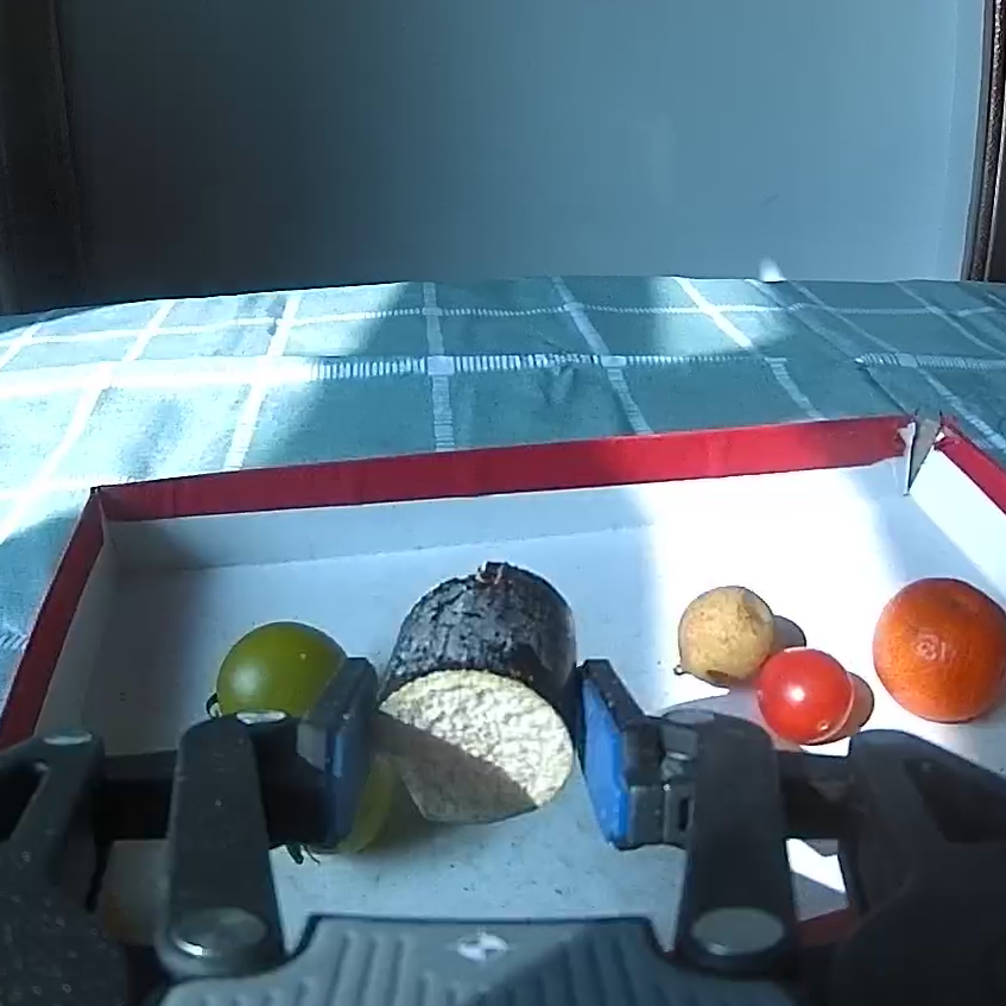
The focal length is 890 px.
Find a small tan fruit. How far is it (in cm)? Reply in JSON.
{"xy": [726, 638], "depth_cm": 23.3}
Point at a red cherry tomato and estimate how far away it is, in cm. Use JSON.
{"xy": [803, 693], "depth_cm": 21.6}
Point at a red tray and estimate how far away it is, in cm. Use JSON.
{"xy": [447, 470], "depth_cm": 30.1}
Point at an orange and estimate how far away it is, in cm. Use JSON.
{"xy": [942, 647], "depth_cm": 21.5}
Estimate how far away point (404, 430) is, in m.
0.398
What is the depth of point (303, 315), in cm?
54.2
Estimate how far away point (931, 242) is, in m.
1.000
